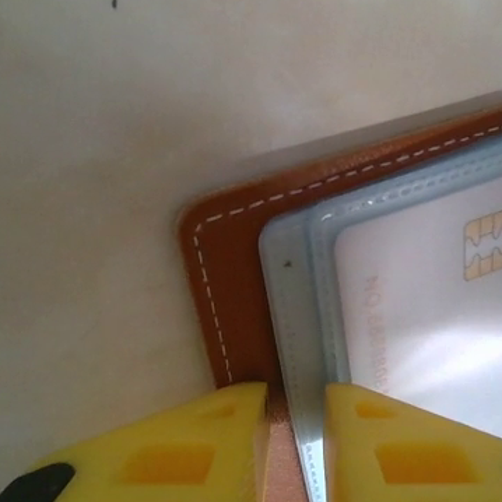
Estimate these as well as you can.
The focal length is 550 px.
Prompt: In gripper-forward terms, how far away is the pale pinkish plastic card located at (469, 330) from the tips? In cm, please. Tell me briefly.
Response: 0.9 centimeters in the pointing direction.

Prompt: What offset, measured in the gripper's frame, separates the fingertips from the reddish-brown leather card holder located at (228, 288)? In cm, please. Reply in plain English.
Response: 1.0 centimeters to the left, 2.6 centimeters up and 0.2 centimeters back from the fingertips.

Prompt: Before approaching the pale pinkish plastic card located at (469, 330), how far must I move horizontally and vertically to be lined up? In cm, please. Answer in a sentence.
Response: It needs 3.1 centimeters to the right and 1.0 centimeters up.

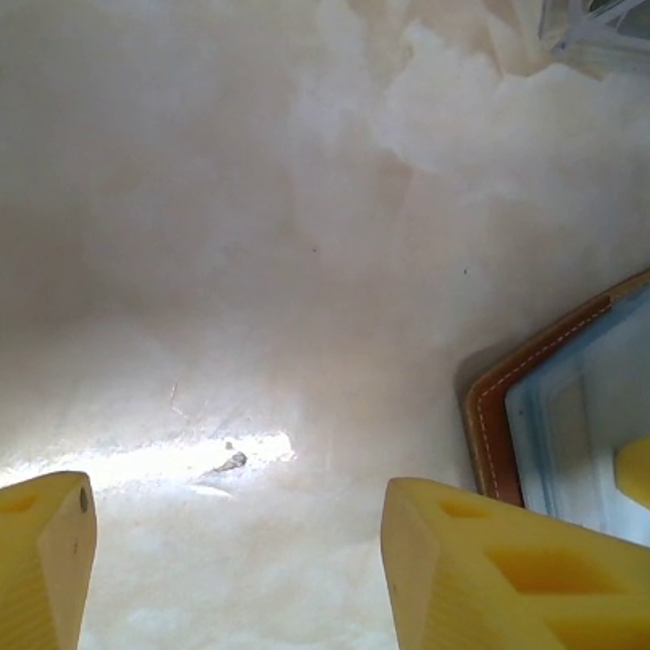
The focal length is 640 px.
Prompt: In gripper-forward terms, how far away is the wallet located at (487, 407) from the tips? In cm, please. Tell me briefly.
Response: 6.1 centimeters in the pointing direction.

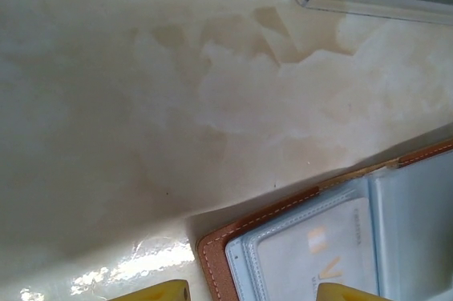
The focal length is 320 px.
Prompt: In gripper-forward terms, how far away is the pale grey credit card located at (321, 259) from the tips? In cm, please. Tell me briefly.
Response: 3.4 centimeters in the pointing direction.

